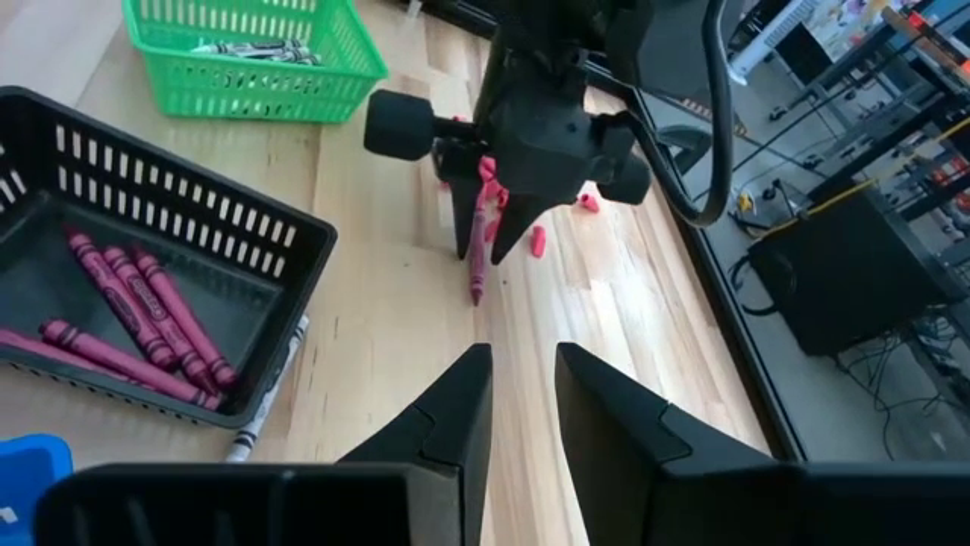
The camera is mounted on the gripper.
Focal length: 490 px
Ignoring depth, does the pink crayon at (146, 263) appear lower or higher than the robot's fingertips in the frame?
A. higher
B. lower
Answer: A. higher
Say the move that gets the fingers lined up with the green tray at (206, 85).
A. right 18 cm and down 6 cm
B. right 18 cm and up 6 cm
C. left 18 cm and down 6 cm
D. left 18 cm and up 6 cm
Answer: D. left 18 cm and up 6 cm
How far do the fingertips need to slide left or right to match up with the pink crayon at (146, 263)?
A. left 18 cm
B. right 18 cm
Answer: A. left 18 cm
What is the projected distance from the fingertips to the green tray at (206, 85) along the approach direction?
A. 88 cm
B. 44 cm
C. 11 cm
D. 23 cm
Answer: D. 23 cm
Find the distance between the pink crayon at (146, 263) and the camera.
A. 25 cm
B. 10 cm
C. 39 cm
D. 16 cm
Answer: A. 25 cm
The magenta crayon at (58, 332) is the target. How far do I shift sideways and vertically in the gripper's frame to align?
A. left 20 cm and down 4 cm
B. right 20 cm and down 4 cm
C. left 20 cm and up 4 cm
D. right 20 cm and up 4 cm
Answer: A. left 20 cm and down 4 cm
